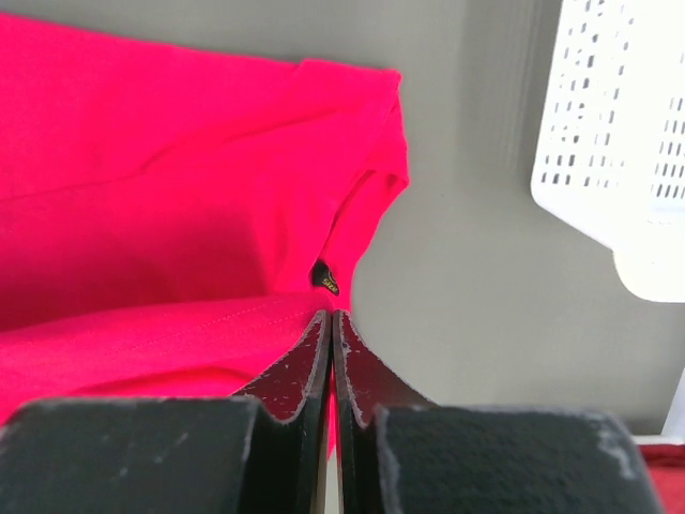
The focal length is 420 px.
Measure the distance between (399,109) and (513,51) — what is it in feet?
0.297

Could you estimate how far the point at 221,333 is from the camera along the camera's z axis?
8.49 inches

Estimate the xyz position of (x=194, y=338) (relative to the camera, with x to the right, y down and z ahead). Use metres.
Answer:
(-0.076, 0.040, 0.215)

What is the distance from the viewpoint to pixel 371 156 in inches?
9.47

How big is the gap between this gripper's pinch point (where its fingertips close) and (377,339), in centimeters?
13.6

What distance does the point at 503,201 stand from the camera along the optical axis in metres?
0.287

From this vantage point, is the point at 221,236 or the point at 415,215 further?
the point at 415,215

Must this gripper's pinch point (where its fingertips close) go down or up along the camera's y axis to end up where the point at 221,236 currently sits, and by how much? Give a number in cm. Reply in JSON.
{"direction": "up", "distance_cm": 3.3}

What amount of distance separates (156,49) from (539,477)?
8.99 inches

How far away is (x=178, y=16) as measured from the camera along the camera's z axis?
20.0cm

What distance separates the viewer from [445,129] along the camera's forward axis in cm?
26.0

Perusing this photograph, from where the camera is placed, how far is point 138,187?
0.206 m

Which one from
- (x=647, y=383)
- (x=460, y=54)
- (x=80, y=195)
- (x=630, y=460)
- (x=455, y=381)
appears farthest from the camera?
(x=647, y=383)

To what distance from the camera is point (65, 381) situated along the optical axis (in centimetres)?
21.4

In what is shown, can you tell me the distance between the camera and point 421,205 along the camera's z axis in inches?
10.48

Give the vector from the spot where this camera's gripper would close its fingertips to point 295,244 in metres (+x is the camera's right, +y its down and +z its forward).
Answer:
(-0.022, -0.029, 0.085)

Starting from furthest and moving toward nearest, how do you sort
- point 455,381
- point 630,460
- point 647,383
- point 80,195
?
point 647,383, point 455,381, point 80,195, point 630,460

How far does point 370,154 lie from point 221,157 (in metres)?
0.083

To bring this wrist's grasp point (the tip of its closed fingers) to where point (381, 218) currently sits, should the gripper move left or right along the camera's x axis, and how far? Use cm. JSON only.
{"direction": "right", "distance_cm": 2.8}

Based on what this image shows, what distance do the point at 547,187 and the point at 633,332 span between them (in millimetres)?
200

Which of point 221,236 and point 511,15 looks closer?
point 221,236

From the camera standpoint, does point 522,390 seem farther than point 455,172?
Yes

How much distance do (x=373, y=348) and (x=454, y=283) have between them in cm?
7.2

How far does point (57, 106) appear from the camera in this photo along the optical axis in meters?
0.189

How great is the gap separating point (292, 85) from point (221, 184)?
0.064 meters

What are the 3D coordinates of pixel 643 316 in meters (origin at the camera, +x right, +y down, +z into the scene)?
(0.266, 0.049, 0.366)

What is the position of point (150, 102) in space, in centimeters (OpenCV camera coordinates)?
(-9.3, -7.6, 20.1)
